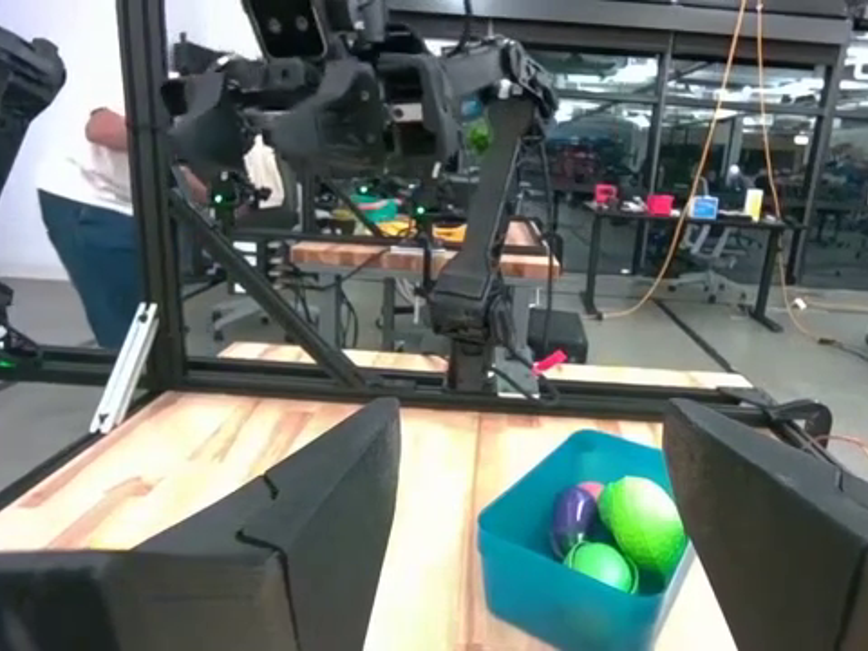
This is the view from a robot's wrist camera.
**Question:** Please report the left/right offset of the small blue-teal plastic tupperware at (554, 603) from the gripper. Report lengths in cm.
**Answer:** Right: 2.5 centimeters

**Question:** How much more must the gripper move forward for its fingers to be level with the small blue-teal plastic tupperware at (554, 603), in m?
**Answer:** 0.174 meters

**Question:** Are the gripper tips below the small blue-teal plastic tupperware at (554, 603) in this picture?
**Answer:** No

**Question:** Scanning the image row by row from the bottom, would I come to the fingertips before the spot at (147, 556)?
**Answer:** No

